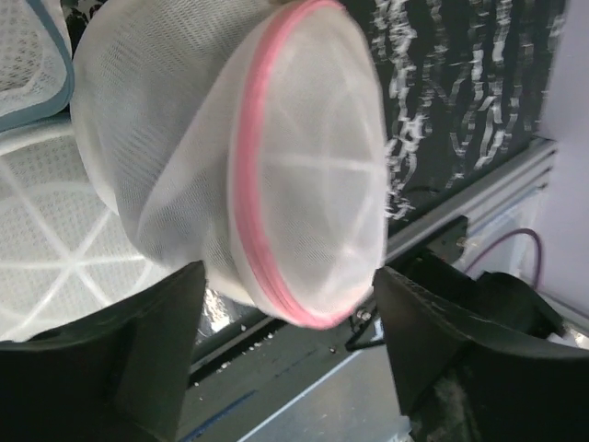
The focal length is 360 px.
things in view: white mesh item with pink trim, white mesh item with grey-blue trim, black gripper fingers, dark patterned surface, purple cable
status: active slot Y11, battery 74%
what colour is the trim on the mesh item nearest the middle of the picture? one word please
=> pink
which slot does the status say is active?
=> slot Y11
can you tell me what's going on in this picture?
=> a black two-fingered gripper is reaching toward a white mesh item with pink trim, with more white mesh items on the left and a dark surface with white markings behind.
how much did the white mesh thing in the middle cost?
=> can't tell its price from a photo.
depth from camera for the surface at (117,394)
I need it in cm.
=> 7.5 centimetres
